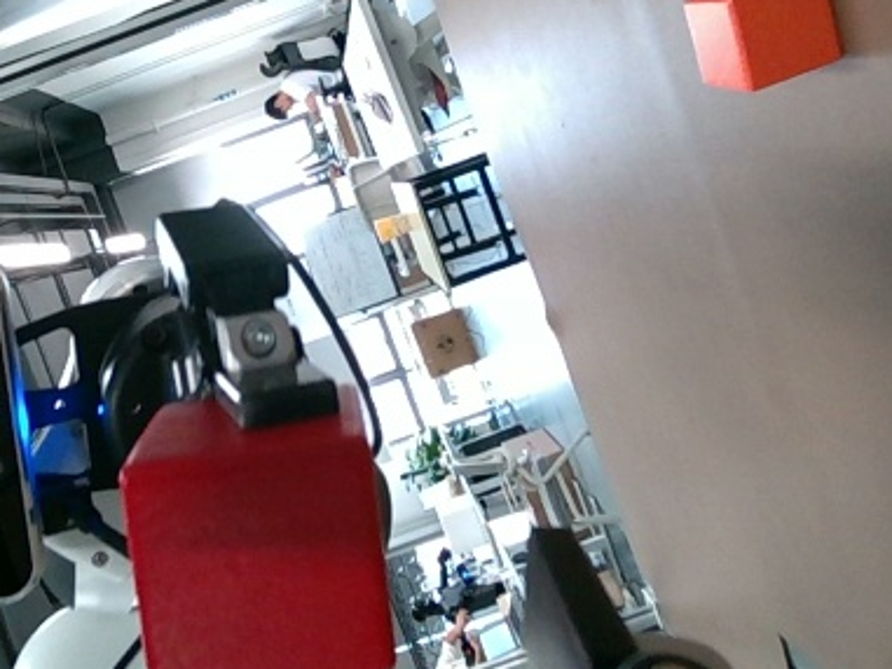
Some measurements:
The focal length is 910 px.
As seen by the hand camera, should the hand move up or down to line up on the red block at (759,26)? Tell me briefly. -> In the picture, up.
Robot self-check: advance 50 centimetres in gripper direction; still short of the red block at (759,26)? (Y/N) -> N
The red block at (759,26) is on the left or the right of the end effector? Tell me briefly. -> Should be right.
